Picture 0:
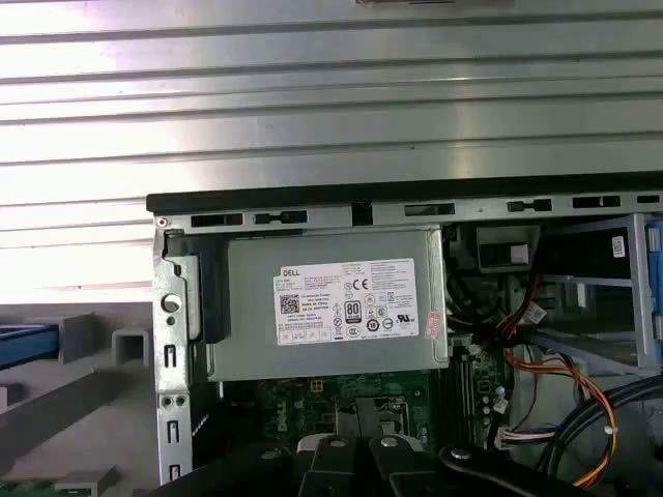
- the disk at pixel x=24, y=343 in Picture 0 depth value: 0.30 metres
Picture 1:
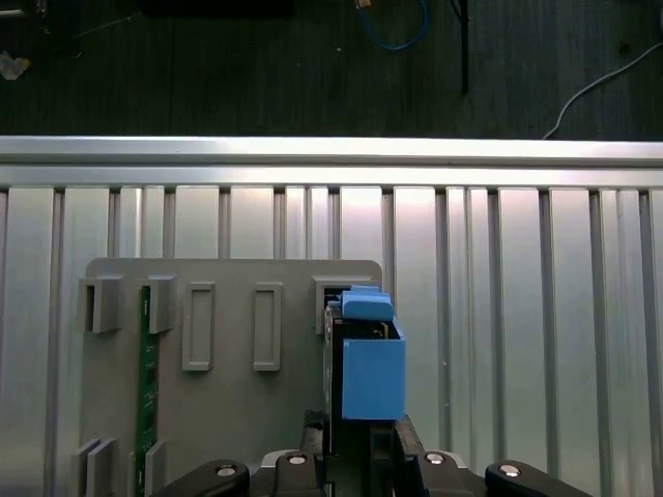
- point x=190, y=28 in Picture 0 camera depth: 0.39 metres
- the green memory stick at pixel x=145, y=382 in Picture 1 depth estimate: 0.26 metres
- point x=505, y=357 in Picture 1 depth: 0.30 metres
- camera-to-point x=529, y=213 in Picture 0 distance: 0.22 metres
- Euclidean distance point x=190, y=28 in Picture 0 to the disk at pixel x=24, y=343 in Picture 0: 0.31 metres
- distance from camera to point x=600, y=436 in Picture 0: 0.38 metres
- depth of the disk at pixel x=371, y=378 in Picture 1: 0.13 metres
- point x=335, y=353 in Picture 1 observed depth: 0.14 metres
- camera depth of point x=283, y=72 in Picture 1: 1.13 metres
